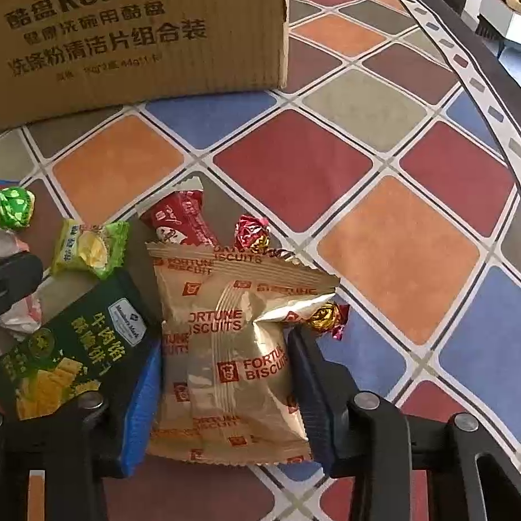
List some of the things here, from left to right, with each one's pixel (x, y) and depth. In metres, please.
green snack packet: [99, 250]; 0.153 m
red candy packet: [175, 214]; 0.152 m
red gold wrapped candy: [252, 232]; 0.144 m
red gold wrapped candy: [331, 318]; 0.124 m

